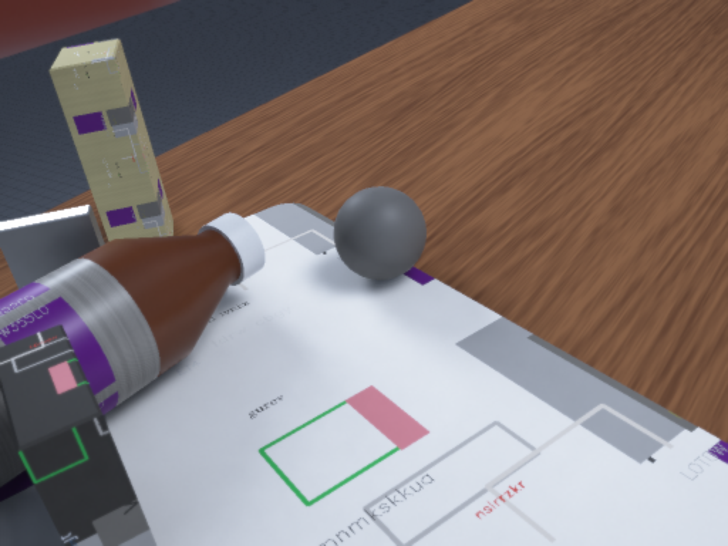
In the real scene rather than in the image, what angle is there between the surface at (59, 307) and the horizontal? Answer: 28°.
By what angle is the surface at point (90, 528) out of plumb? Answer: 0°.
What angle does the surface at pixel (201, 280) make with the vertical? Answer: 18°.
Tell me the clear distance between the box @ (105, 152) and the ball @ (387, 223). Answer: 9.9 cm.
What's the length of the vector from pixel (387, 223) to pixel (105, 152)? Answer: 14.7 cm.
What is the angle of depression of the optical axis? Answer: 31°.
